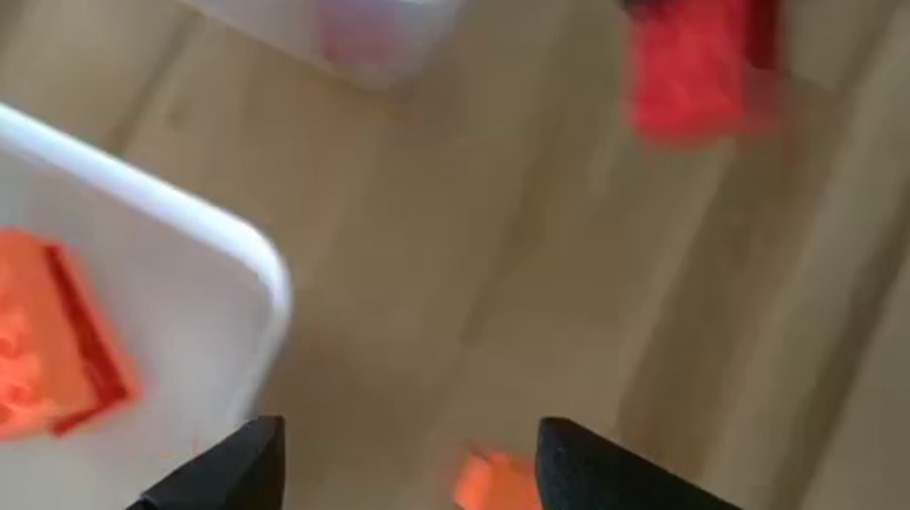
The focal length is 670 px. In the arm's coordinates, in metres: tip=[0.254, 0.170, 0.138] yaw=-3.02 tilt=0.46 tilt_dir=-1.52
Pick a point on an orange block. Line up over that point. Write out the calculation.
Orange block: at (25, 338)
Where the gripper would land: (374, 425)
Offset right in the picture: about -0.111 m
Offset up in the picture: about 0.028 m
Picture right, in the arm's axes = (cos(yaw), sin(yaw)) = (cos(-3.02), sin(-3.02)) = (-0.993, -0.121)
Picture up, in the arm's axes = (-sin(yaw), cos(yaw)) = (0.121, -0.993)
Move = offset right * picture right + offset up * picture up = -0.111 * (-0.993, -0.121) + 0.028 * (0.121, -0.993) = (0.114, -0.014) m
New position = tip + move = (0.254, 0.170) + (0.114, -0.014) = (0.368, 0.156) m
Length of the move = sqrt(0.114^2 + (-0.014)^2) = 0.115 m
Lined up already (within 0.02 m)? 0.115 >= 0.02, so no
